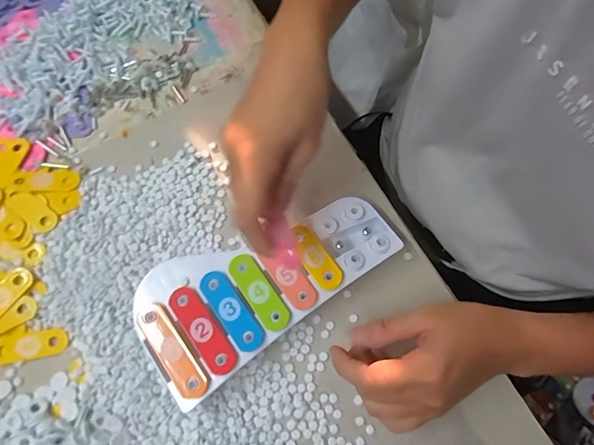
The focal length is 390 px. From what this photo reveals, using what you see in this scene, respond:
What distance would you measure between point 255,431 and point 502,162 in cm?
30.6

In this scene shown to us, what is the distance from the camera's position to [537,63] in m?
0.239

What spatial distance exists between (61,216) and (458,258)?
397mm

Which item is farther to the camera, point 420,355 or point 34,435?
point 34,435

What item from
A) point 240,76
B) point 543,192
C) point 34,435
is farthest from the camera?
point 240,76

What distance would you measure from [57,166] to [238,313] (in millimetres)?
254

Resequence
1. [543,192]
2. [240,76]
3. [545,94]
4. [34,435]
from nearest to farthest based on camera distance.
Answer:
[545,94] < [543,192] < [34,435] < [240,76]

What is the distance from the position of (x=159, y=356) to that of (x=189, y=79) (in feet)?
0.978

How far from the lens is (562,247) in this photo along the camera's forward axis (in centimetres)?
28.1

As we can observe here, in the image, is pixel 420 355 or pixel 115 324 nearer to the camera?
pixel 420 355

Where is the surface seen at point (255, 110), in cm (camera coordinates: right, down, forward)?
(-2.9, -7.9, 27.6)

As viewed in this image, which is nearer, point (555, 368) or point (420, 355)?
point (420, 355)

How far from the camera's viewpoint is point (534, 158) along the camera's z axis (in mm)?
276

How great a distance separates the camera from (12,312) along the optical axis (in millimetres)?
365

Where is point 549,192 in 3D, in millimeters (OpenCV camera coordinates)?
(188, -23, 275)

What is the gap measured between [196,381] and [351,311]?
0.471 ft

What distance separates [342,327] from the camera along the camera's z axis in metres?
0.351

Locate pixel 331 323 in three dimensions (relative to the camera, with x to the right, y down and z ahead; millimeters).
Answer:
(32, 93, 352)

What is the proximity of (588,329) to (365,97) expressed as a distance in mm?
432

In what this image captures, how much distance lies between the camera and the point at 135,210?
39.4 cm

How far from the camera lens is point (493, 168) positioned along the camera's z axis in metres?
0.325

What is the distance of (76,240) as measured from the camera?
390 mm

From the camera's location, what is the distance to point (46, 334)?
364mm
